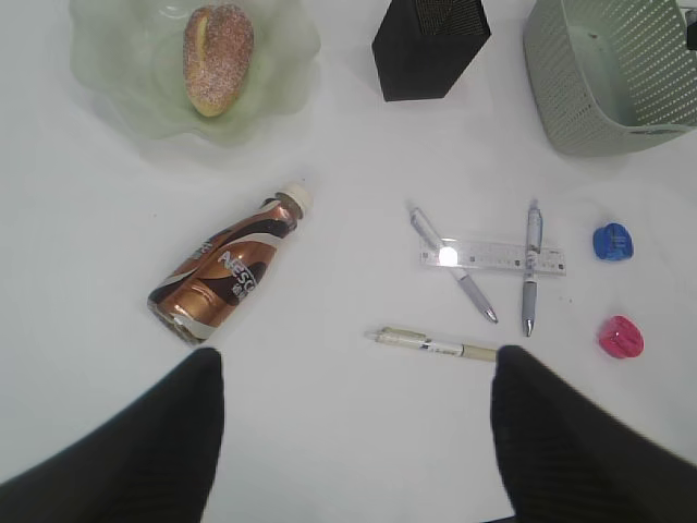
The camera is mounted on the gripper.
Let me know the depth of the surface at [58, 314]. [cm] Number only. 44
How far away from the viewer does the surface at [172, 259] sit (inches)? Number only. 19
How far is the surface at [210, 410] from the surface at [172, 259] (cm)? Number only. 39
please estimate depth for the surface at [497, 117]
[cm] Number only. 61
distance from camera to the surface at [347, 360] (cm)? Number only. 49
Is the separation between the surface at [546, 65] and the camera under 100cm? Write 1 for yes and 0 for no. 1
